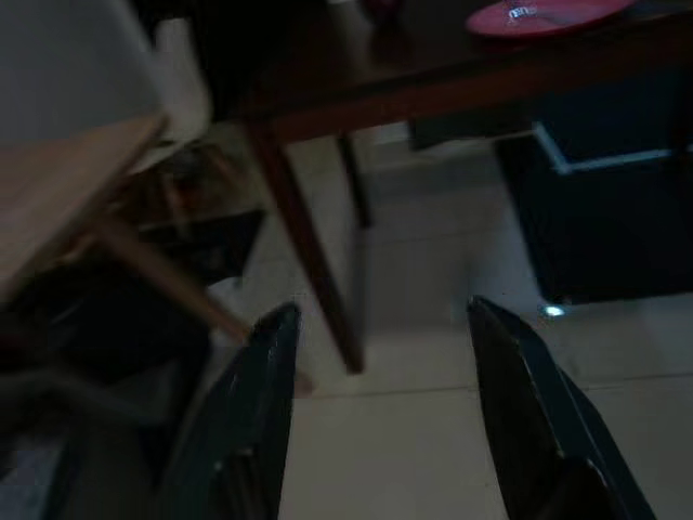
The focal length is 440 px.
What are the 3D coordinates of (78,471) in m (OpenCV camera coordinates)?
(-0.389, 0.305, 0.632)

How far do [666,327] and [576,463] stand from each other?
3.540 feet

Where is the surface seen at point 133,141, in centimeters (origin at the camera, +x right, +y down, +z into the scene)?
(-31.1, -17.0, 63.3)

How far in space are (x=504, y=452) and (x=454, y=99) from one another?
591mm

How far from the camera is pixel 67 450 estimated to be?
2.089 ft

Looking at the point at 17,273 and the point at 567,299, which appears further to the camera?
the point at 567,299

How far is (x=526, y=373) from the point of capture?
78 millimetres

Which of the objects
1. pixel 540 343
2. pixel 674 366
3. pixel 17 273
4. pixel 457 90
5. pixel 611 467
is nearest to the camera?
pixel 611 467

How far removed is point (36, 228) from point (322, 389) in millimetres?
702

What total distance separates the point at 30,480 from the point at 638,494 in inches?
28.80

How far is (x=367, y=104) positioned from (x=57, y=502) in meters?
0.681

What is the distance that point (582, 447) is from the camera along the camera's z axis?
66 mm

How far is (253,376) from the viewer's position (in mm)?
79

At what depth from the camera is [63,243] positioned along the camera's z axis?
48.9 centimetres

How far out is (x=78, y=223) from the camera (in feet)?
1.663

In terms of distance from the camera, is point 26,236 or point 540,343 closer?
point 540,343

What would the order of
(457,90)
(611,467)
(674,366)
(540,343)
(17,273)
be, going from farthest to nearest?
1. (674,366)
2. (457,90)
3. (17,273)
4. (540,343)
5. (611,467)

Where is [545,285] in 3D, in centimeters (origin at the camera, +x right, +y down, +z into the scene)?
(48.7, 6.4, 109.7)

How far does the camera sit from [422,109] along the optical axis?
2.024 ft

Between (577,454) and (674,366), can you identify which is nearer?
(577,454)

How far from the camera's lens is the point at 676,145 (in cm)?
123.3

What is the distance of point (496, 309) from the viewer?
0.345 feet

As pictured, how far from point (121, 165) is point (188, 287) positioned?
0.839ft
